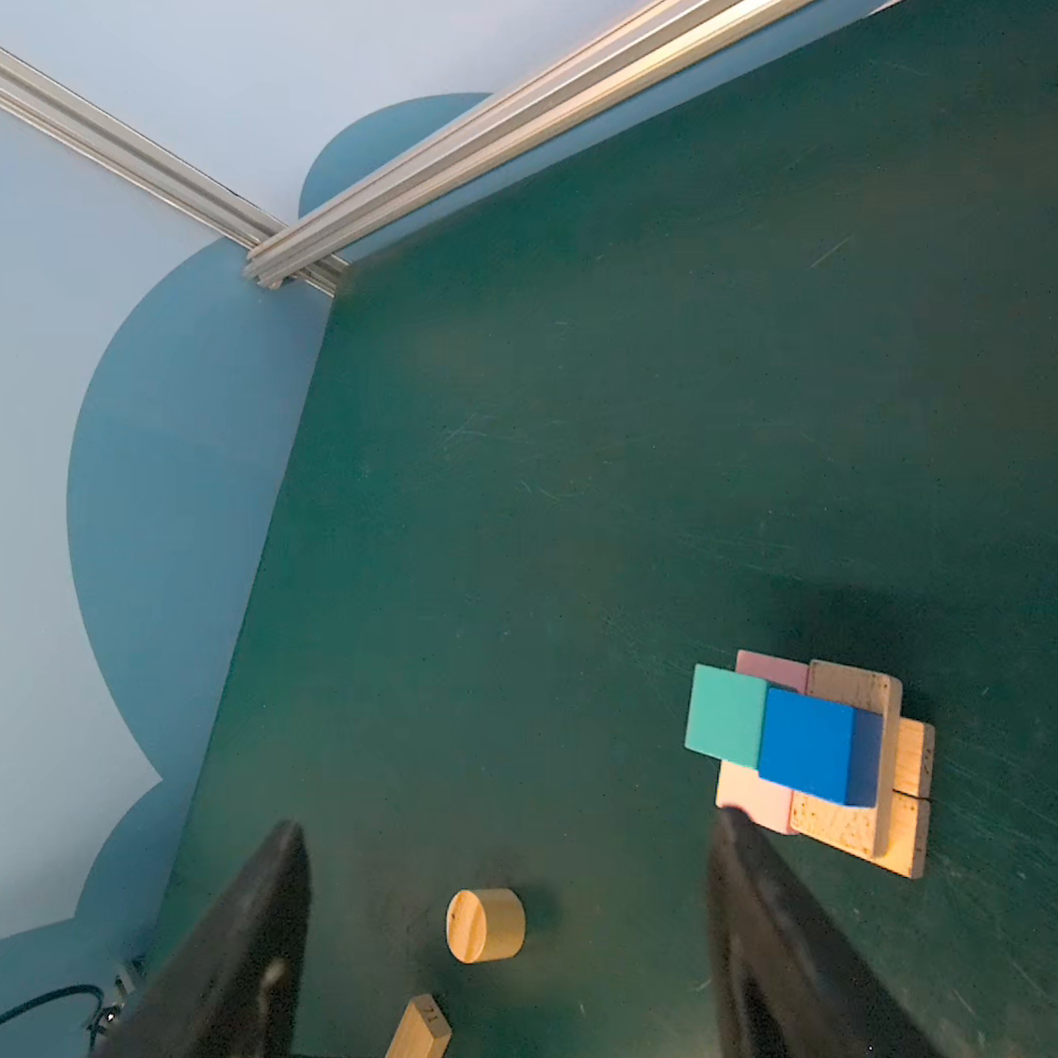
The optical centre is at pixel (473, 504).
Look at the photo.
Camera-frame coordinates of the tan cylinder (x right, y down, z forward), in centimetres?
(-0.1, 21.1, 34.1)
